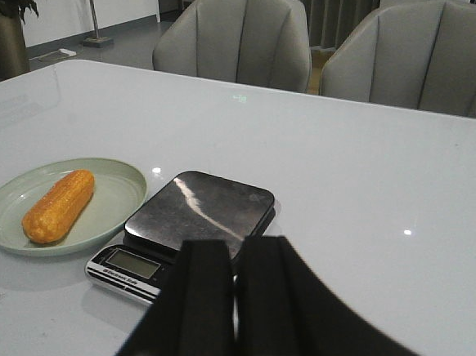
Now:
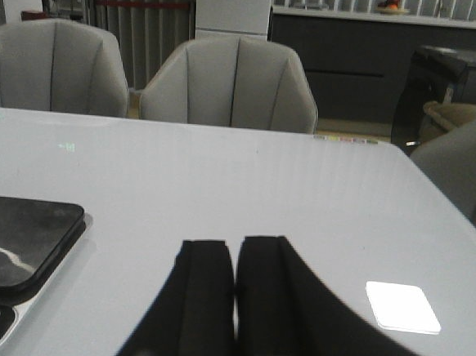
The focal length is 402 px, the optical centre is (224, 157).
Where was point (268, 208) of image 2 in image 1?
[467, 218]
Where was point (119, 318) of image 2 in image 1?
hidden
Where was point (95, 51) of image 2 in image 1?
[282, 20]
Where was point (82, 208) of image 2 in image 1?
[272, 196]
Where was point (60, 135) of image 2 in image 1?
[249, 110]
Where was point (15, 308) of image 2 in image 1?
hidden
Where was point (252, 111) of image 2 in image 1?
[450, 87]
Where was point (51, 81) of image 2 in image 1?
[239, 50]
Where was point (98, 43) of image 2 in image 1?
[286, 12]
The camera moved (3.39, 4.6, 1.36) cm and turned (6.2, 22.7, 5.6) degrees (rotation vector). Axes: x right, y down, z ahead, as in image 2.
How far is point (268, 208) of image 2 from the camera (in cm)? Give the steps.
Same point in image 1: (467, 218)
Lens distortion: small
Without the rotation = (467, 218) rotated by (-6.2, -22.7, -5.6) degrees = (292, 238)
Disparity in y = 238 - 208 = 30 px
Pixels from centre = 238 - 157 = 81 px
Depth = (focal length * move down - pixels from centre * move ahead) / disparity = (402 * 4.6 - 81 * 1.36) / 30 = (1849.2 - 110.16) / 30 = 1739.04 / 30 = 58.0 cm
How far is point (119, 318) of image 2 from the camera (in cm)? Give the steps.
Same point in image 1: hidden, so can't triangulate
Estimated depth ~ 36.6 cm
